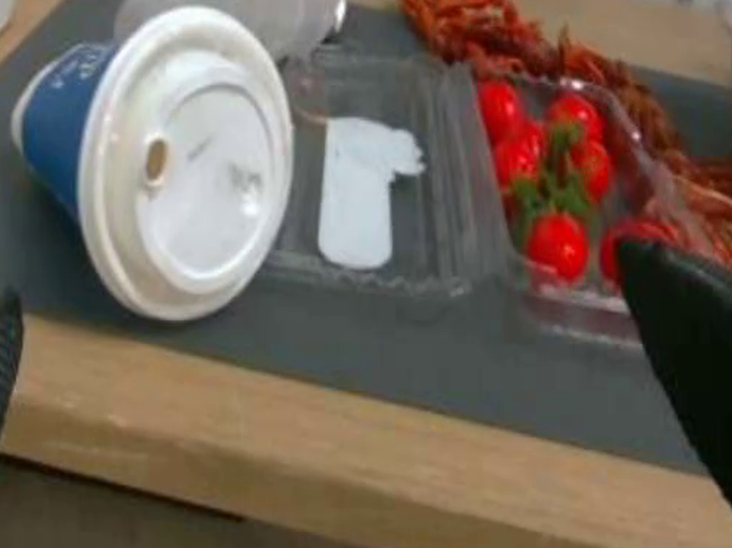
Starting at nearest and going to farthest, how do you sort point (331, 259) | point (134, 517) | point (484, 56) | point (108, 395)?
point (108, 395) < point (331, 259) < point (484, 56) < point (134, 517)

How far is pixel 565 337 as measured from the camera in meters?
0.31

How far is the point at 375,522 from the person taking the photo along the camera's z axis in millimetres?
239

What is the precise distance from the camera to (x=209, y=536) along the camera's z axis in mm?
1168

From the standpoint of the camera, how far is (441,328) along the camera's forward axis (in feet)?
0.99

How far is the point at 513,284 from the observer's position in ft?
0.97

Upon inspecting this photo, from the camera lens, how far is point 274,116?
0.26 m

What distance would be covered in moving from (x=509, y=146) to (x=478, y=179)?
0.159 feet

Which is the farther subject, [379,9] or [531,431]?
[379,9]

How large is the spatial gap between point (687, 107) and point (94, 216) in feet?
1.57

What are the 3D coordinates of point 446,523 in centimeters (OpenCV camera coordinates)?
(2.4, 5.9, 23.8)

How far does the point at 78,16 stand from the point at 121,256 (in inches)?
11.30

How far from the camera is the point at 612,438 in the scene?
278mm

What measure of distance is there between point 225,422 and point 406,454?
0.06 metres

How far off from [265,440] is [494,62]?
33.7cm

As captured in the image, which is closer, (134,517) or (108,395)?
(108,395)

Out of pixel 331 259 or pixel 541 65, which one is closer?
pixel 331 259

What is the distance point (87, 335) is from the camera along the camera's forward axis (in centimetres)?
25.2

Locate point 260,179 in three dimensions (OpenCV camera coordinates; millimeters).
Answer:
(-40, -26, 264)

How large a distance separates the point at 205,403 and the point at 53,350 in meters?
0.06

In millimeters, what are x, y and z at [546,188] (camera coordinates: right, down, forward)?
(87, -33, 375)

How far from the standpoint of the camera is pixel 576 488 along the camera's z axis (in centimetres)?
25.7

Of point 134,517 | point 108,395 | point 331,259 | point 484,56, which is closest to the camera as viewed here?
point 108,395
